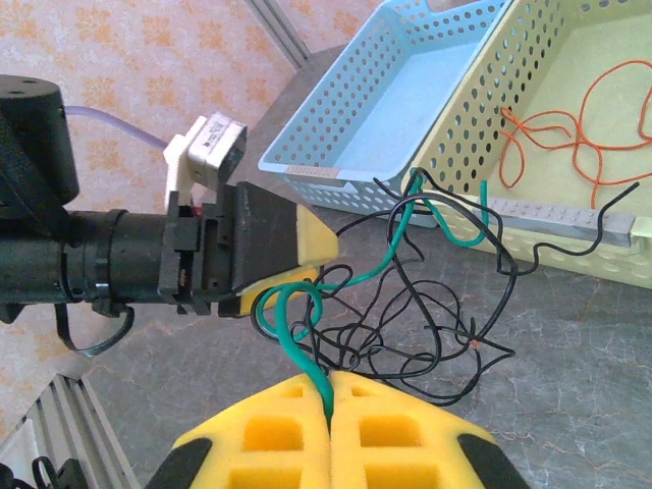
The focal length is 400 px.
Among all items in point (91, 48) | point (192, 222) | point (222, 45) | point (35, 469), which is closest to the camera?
point (192, 222)

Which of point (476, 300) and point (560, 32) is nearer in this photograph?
point (476, 300)

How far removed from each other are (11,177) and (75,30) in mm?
537

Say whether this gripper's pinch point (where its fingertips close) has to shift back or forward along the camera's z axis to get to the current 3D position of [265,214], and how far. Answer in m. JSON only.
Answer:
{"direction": "forward", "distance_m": 0.123}

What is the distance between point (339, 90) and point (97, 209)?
43.2cm

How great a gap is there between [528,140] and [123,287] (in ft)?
1.102

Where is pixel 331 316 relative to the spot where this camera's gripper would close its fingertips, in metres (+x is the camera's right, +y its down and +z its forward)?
(0.001, 0.034, 0.273)

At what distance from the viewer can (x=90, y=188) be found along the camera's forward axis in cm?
62.2

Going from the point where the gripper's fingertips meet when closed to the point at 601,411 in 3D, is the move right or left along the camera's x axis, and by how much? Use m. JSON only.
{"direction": "right", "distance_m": 0.147}

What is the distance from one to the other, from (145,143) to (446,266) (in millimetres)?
560

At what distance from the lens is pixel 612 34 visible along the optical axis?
14.19 inches

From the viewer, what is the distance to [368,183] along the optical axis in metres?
0.313

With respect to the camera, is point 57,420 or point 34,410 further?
point 34,410

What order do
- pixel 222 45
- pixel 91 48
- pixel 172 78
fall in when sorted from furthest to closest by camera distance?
pixel 222 45, pixel 172 78, pixel 91 48

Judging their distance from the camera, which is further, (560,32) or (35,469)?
(35,469)

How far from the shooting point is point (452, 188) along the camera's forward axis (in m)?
0.322

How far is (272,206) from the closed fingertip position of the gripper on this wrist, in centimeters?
14.1

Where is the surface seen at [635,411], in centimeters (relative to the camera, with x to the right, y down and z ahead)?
(16.0, 8.9, 20.7)

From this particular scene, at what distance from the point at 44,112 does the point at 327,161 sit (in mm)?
345

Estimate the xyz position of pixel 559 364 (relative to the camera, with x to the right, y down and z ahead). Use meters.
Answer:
(0.139, 0.074, 0.239)

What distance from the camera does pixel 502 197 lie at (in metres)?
0.329

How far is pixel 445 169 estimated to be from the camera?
31.2 centimetres

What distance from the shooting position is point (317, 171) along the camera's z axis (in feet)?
1.184

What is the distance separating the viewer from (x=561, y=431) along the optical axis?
21.9 cm

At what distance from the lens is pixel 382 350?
1.033 ft

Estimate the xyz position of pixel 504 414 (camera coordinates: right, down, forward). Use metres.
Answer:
(0.106, 0.105, 0.240)

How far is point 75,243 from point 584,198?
13.07 inches
